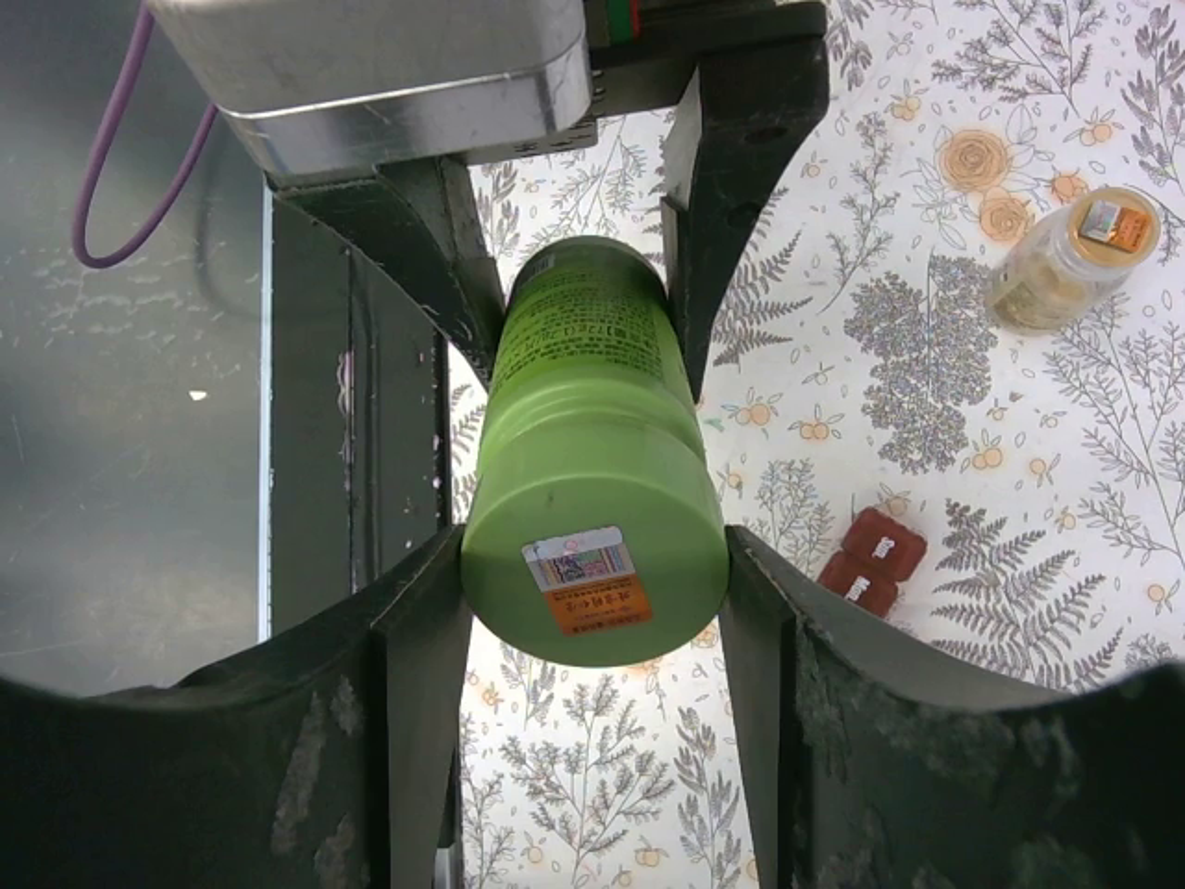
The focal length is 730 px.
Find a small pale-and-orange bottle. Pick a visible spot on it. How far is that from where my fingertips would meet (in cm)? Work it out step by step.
Where the fingertips would meet: at (591, 547), depth ~ 14.9 cm
Small pale-and-orange bottle: at (1074, 258), depth ~ 32.9 cm
Forward = object depth - fingertip depth = 32.9 - 14.9 = 18.0 cm
Right of the fingertips ~ 22.0 cm
Down from the fingertips ~ -10.8 cm
Total distance = sqrt(forward**2 + right**2 + down**2) = sqrt(18.0**2 + 22.0**2 + (-10.8)**2) = 30.4 cm
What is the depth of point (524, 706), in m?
0.44
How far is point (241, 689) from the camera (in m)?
0.07
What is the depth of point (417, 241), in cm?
15.7
